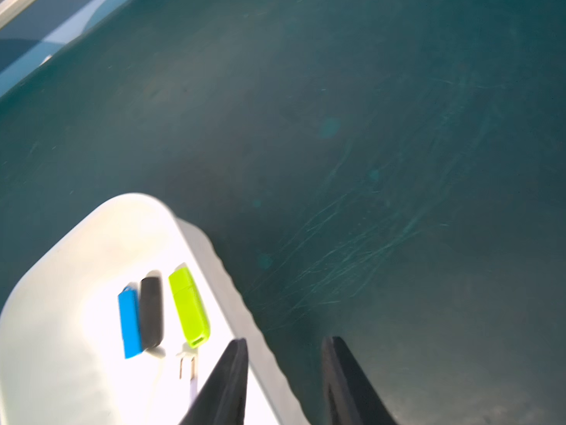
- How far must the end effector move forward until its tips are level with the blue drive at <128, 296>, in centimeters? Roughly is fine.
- 12 cm.
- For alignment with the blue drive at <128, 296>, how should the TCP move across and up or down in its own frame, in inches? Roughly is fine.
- Left: 5 in, down: 3 in.
